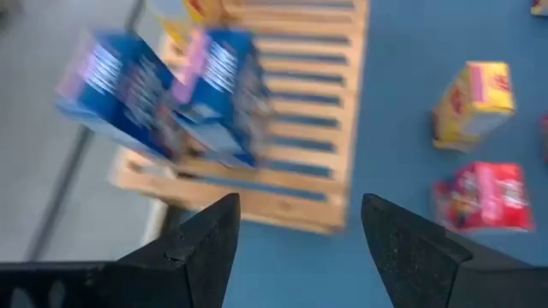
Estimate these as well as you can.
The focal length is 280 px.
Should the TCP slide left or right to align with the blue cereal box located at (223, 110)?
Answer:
I'd say left.
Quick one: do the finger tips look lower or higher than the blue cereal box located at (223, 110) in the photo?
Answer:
The finger tips are lower in the photo.
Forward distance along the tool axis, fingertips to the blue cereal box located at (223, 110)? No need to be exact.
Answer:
Looks like 8 cm.
